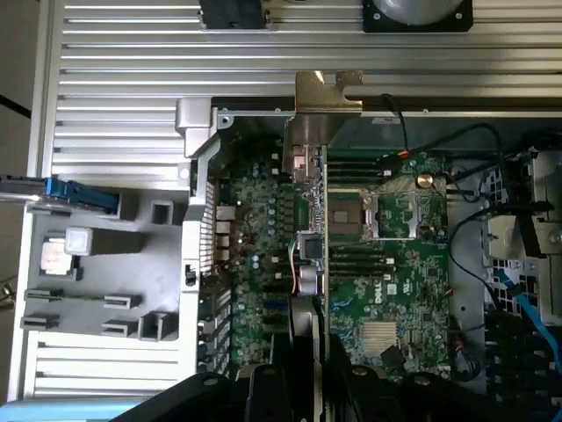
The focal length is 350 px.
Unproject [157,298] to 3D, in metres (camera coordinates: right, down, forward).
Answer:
(-0.169, 0.115, 0.474)

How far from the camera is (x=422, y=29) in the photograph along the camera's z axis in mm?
503

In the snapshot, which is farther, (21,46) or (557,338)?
(21,46)

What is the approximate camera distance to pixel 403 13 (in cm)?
48.6

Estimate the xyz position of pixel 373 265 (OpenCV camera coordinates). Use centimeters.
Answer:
(12.2, 6.5, 45.1)

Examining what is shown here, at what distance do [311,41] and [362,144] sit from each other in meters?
0.18

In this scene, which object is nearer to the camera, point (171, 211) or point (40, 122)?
point (171, 211)

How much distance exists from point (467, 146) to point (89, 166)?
52.0cm

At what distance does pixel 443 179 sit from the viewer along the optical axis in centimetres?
46.2

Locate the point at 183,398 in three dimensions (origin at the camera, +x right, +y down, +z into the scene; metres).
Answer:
(-0.025, 0.048, 0.089)

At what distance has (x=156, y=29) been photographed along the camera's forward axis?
1.696 feet

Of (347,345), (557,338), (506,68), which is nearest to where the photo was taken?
(557,338)

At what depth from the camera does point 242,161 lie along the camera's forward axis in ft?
1.55

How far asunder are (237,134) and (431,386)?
0.35 m

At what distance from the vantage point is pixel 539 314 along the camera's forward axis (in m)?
0.37

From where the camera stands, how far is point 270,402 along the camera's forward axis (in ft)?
0.29

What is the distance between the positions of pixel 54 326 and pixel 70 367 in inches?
2.48

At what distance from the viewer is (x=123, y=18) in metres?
0.52

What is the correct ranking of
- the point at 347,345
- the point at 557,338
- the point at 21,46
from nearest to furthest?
the point at 557,338 → the point at 347,345 → the point at 21,46

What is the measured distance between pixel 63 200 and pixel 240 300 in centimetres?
23.7

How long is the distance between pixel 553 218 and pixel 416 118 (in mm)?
200

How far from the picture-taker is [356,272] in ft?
1.48

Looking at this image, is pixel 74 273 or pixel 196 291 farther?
pixel 74 273
